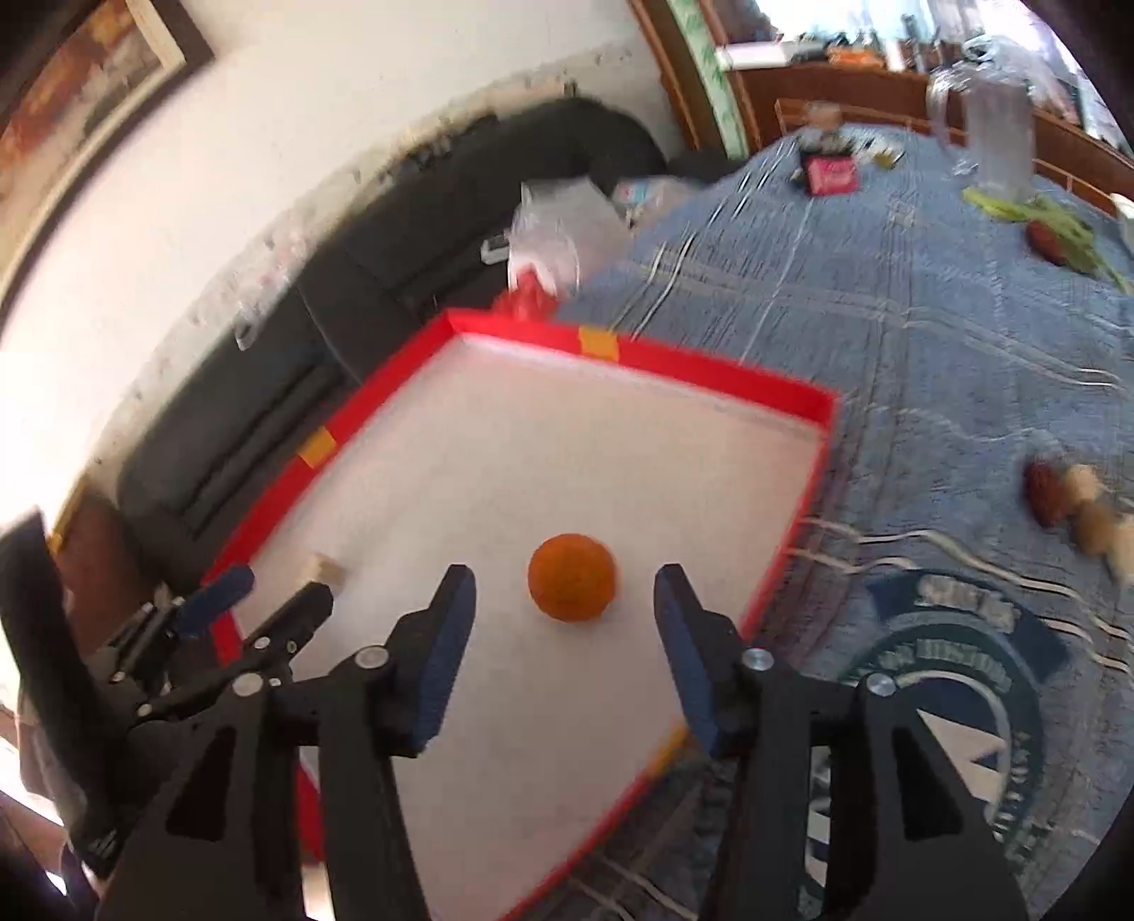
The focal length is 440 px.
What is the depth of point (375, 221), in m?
0.809
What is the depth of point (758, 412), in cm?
18.0
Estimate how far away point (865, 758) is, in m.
0.046
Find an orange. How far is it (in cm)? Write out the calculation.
Position in the image: (573, 578)
Opposite edges: (526, 578), (618, 578)
Size in pixels = 618 - 526 = 92 px
True size ≈ 3.1 cm
Depth = focal length · true size / size in pixels = 440 · 3.1 / 92 = 14.8 cm
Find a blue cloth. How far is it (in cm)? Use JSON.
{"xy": [887, 284], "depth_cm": 19.7}
